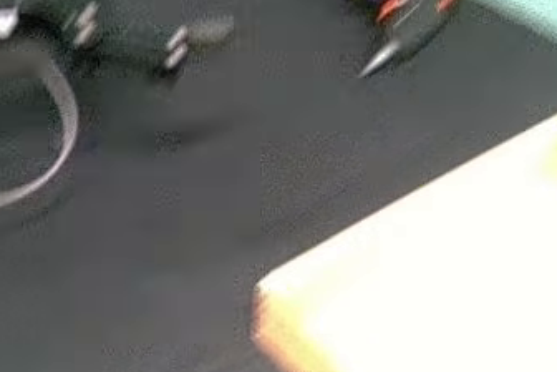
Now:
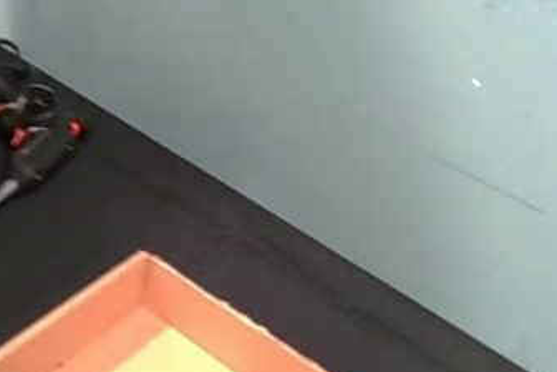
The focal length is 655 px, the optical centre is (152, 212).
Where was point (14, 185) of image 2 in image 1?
[391, 49]
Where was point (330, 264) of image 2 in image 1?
out of view
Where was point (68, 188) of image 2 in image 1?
[442, 58]
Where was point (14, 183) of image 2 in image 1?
[392, 47]
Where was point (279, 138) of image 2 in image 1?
out of view
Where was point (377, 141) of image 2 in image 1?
out of view
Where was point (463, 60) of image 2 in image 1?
out of view
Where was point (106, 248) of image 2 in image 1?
[493, 117]
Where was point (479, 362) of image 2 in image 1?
out of view
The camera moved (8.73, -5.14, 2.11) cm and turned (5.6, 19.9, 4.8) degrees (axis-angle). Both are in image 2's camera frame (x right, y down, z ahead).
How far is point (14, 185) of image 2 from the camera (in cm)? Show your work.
In image 1: (391, 49)
Lens distortion: small
With the camera's turn undone = (391, 49) rotated by (-5.6, -19.9, -4.8) degrees = (141, 115)
Shift in x = 141 - 14 = 127 px
Pixels from centre = 141 - 152 = -11 px
Depth = (focal length * move right - pixels from centre * move ahead) / shift = (655 * 8.73 - (-11) * 2.11) / 127 = (5718.15 - (-23.21)) / 127 = 5741.36 / 127 = 45.2 cm
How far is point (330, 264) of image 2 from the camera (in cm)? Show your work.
In image 1: out of view, so can't triangulate
Depth: about 44.3 cm
